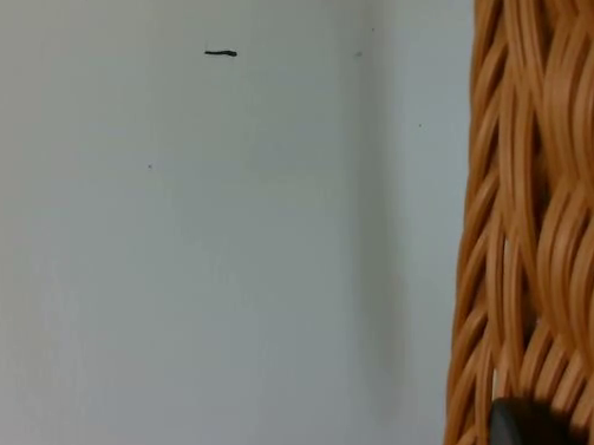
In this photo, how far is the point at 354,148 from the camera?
13.68 inches

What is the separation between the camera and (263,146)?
1.072ft

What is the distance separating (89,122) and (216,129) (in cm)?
5.4

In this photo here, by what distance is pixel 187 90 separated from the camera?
0.309m

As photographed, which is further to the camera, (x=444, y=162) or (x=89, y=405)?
(x=444, y=162)

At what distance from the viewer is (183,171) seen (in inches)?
12.26

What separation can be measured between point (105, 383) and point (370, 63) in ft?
0.620

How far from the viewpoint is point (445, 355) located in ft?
1.246

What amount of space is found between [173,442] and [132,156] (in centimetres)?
12.7

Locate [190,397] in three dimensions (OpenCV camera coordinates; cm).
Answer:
(-4.7, 7.8, 32.0)

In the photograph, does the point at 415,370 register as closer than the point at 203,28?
No

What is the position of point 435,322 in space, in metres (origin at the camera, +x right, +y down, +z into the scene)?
(0.072, 0.052, 0.376)

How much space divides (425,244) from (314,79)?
0.335ft

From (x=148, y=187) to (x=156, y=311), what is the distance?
5.4 cm

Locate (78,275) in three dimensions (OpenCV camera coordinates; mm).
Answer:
(-89, 22, 295)

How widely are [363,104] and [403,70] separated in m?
0.028

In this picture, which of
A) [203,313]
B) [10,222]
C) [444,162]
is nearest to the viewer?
[10,222]

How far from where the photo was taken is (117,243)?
30.1 cm

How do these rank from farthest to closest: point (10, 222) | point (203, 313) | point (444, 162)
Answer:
1. point (444, 162)
2. point (203, 313)
3. point (10, 222)

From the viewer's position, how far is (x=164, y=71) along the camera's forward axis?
0.304m

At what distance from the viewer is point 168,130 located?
30.7 cm

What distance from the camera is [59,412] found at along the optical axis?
0.296 m

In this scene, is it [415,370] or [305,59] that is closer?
[305,59]
